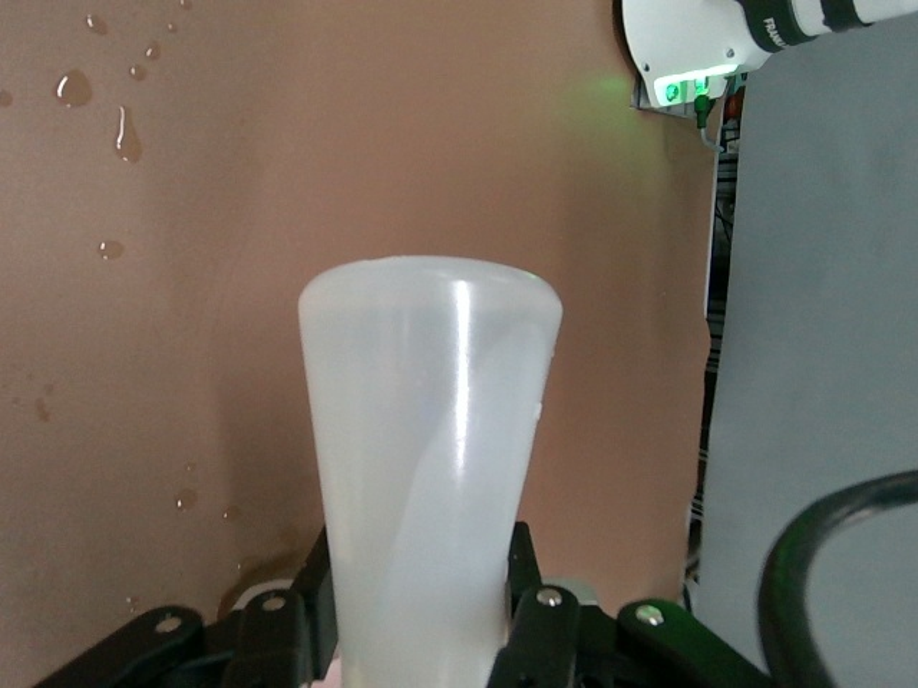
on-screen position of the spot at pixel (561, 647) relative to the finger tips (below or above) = below
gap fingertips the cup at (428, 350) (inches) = 2.7
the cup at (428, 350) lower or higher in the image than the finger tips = higher
